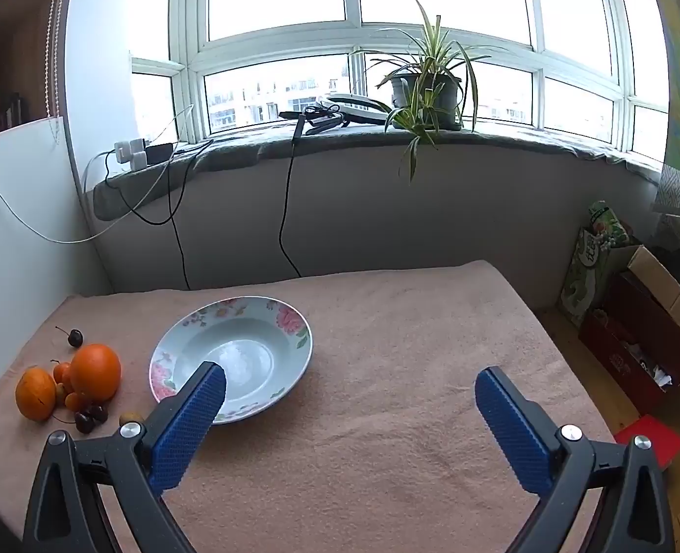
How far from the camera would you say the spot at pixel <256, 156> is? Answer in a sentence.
The distance from the camera to the spot at pixel <256, 156> is 48.4 cm.
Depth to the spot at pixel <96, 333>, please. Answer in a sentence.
The camera sees the spot at pixel <96, 333> at a depth of 35.7 cm.
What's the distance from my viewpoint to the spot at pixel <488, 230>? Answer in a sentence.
From the lens, the spot at pixel <488, 230> is about 57.2 cm away.
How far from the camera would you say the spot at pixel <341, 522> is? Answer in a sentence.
The spot at pixel <341, 522> appears at a camera distance of 15.9 cm.
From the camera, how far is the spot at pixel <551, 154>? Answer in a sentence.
The spot at pixel <551, 154> is at a depth of 48.2 cm.
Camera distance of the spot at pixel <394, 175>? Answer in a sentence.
The spot at pixel <394, 175> appears at a camera distance of 51.1 cm.
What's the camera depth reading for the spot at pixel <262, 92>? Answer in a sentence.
The scene depth at the spot at pixel <262, 92> is 108.7 cm.
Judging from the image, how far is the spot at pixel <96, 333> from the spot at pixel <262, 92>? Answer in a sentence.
The direct distance between the spot at pixel <96, 333> and the spot at pixel <262, 92> works out to 113.8 cm.
